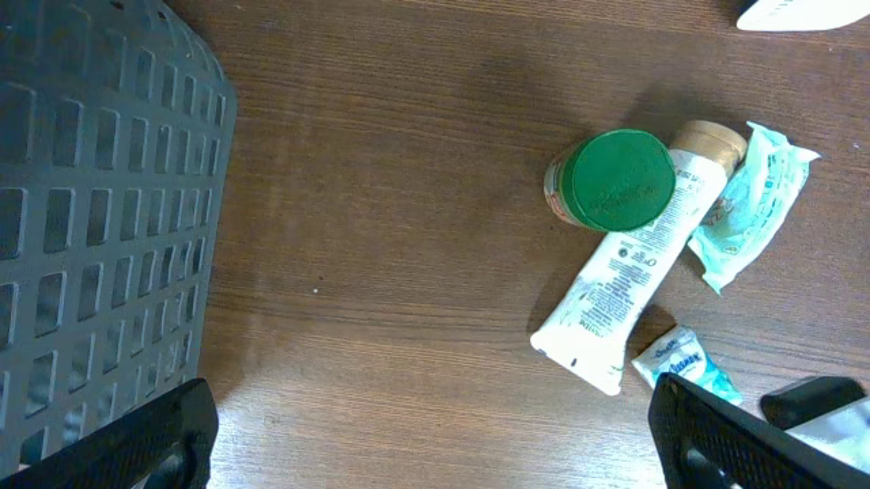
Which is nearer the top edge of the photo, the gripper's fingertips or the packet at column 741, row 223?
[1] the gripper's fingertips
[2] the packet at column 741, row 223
2

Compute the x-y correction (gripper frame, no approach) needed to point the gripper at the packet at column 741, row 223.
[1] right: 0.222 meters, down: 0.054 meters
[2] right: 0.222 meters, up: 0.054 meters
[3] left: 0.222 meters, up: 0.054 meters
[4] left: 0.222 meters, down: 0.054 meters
1

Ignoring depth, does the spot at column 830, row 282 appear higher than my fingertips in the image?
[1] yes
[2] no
1

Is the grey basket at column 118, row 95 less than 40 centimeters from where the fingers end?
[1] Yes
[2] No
1

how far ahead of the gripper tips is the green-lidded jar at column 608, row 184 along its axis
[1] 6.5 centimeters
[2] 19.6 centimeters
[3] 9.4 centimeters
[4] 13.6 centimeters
2

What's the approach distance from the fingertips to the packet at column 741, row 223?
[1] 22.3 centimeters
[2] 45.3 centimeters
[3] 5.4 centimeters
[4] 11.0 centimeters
1

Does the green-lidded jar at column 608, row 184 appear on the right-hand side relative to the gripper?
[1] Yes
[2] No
1

